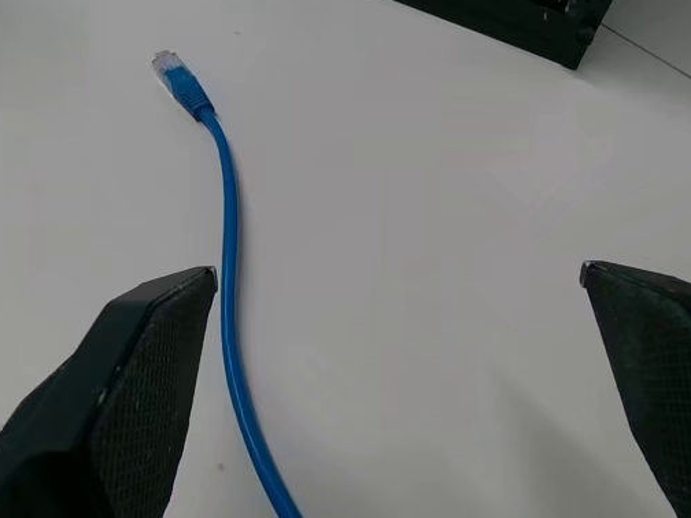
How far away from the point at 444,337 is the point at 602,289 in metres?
0.078

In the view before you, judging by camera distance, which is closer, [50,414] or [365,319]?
[50,414]

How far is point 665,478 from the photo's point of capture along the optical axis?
79mm

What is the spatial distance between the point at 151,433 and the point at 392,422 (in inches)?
3.63

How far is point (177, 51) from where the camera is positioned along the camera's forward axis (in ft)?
0.814

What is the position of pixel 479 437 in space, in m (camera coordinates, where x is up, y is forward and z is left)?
(-0.049, 0.151, -0.037)

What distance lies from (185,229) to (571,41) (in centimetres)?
22.3

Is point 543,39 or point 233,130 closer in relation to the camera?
point 233,130

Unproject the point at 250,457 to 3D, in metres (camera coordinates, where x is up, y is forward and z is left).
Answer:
(-0.052, 0.144, 0.025)

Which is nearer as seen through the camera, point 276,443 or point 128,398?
point 128,398

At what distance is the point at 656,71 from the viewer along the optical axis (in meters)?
0.292

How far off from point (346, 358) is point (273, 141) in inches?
3.96

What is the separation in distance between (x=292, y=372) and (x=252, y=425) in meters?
0.020

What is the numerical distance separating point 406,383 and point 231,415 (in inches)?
2.00

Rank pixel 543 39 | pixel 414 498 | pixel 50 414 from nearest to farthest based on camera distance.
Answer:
pixel 50 414 < pixel 414 498 < pixel 543 39

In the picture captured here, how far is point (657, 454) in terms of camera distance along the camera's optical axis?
3.18 inches

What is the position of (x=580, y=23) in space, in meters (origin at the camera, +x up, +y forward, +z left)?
(0.121, 0.271, -0.121)

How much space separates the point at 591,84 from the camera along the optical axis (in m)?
0.278

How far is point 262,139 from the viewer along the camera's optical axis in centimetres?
22.1

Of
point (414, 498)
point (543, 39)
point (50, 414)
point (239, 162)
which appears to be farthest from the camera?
point (543, 39)

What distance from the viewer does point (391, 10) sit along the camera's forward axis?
29.5 centimetres

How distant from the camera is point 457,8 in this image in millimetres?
293

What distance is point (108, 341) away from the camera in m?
0.070
